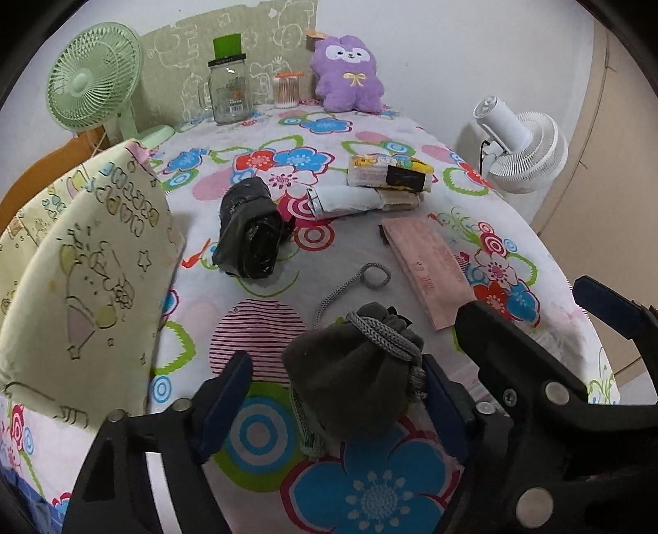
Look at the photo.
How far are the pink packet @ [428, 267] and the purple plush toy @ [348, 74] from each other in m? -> Around 0.439 meters
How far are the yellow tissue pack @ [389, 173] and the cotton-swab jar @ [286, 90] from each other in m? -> Around 0.399 meters
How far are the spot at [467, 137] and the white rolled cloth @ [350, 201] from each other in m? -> Around 0.736 meters
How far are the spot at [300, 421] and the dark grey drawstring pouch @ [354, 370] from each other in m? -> Around 0.042 meters
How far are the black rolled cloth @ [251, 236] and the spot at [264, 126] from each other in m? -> Around 0.339 meters
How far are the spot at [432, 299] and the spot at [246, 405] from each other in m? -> Around 0.121 meters
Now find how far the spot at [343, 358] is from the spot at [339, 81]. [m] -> Around 0.492 meters
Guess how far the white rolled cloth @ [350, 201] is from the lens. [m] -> Around 0.187 meters
